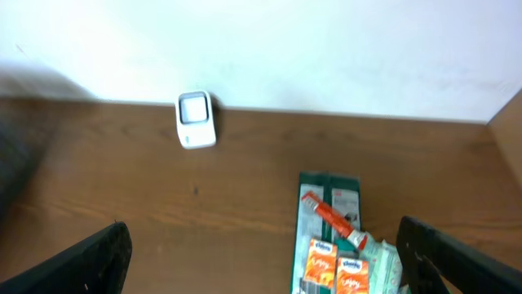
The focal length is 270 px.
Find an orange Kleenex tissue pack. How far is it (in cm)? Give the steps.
Location: (320, 270)
Endpoints: (306, 260), (335, 266)
Size in the image = √((335 − 306)² + (266 − 260)²) = 30 px
True size ≈ 5.2 cm
Distance = focal length × true size ÷ size in the image = 270 × 5.2 ÷ 30 = 46.8 cm
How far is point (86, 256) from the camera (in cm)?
7.3
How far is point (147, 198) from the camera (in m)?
0.604
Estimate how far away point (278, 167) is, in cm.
64.6
